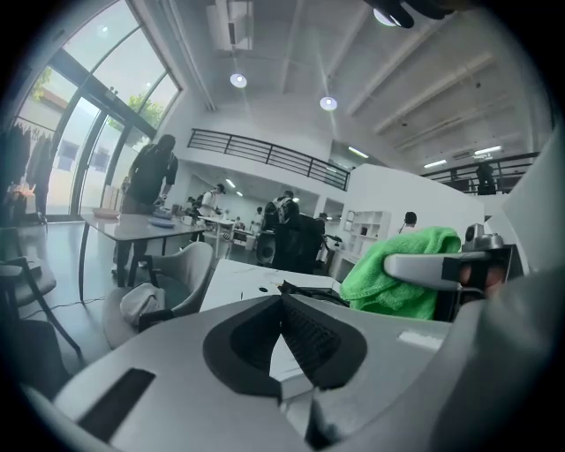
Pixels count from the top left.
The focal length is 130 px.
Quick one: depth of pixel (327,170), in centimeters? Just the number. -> 447
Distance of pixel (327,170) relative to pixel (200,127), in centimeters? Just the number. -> 497
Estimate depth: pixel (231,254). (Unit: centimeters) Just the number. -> 318
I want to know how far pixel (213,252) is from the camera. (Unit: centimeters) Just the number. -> 62
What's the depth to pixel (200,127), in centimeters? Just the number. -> 383
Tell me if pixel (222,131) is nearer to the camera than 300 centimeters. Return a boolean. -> false
